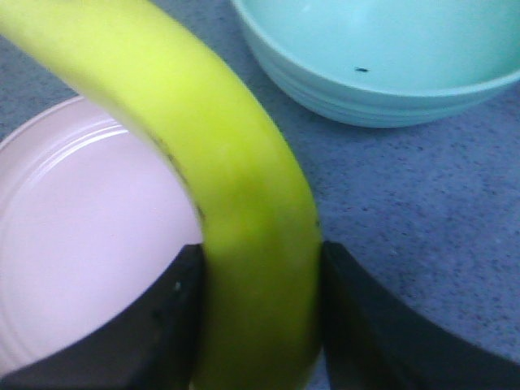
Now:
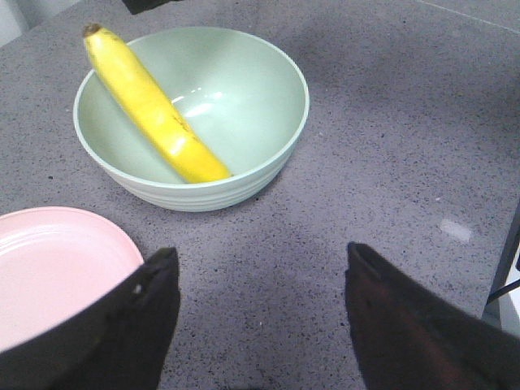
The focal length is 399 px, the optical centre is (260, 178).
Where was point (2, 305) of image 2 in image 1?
[100, 204]
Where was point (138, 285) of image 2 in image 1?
on the gripper
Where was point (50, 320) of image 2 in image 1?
[157, 233]
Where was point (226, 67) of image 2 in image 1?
out of view
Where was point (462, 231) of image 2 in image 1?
out of view
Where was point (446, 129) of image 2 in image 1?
out of view
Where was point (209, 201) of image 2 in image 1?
[394, 118]
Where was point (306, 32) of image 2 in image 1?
out of view
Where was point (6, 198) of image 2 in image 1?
hidden
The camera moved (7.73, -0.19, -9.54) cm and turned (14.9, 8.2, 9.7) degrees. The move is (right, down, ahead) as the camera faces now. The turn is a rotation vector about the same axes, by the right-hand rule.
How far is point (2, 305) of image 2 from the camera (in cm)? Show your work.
Same point in image 1: (100, 204)
Lens distortion: small
Corrected for the turn = (100, 204) rotated by (-14.9, -8.2, -9.7) degrees = (33, 355)
Shift in y = 355 - 305 = 50 px
Pixels from centre = 355 - 178 = 177 px
Depth = (focal length × move down - pixels from centre × move ahead) / shift = (399 × (-0.19) - 177 × (-9.54)) / 50 = (-75.81 - (-1688.58)) / 50 = 1612.77 / 50 = 32.3 cm
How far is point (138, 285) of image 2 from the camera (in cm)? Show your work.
Same point in image 1: it moves with the camera, so can't triangulate
Depth by eye ≈ 8.7 cm
